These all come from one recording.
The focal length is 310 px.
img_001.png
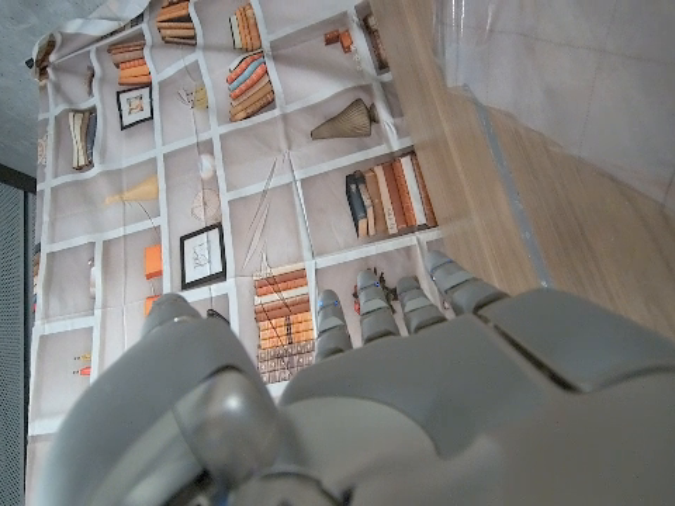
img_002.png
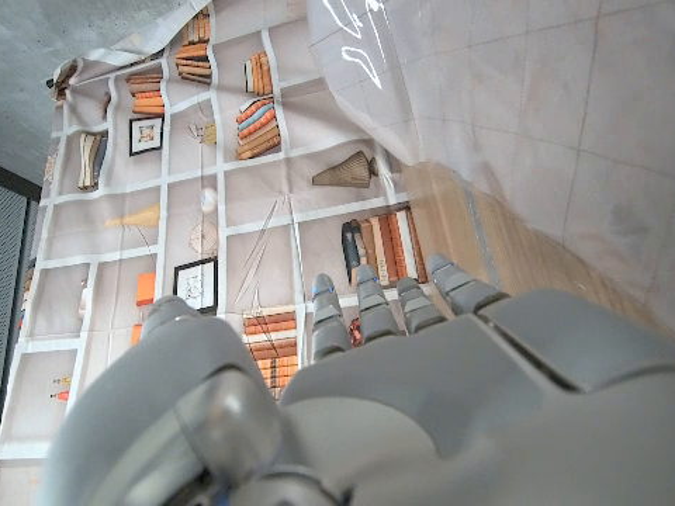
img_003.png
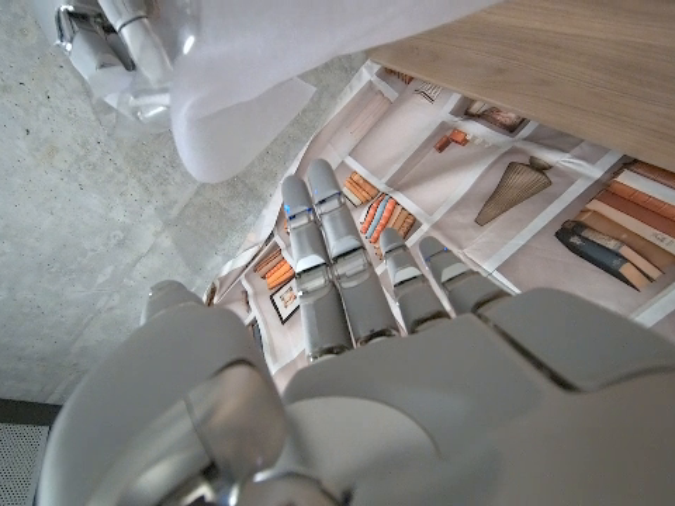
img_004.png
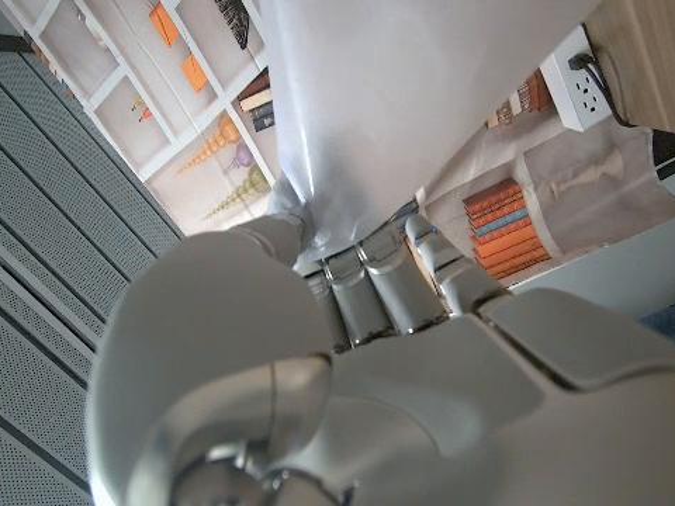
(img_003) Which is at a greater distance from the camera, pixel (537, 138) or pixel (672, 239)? pixel (537, 138)
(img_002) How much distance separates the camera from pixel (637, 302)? 0.139 metres
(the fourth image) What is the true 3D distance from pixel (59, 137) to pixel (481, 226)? 1.758 metres
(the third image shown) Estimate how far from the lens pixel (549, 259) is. 0.476 metres
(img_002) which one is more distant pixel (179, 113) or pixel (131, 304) pixel (179, 113)
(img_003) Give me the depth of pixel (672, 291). 0.382 metres
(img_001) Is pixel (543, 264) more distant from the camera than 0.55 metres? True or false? false
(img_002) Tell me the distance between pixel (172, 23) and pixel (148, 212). 0.495 metres
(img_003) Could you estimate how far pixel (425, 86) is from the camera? 0.778 metres
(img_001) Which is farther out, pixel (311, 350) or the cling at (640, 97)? pixel (311, 350)
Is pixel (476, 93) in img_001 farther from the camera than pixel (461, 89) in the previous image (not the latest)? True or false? false
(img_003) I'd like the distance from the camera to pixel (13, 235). 0.762 metres
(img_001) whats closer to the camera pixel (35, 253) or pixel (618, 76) pixel (618, 76)
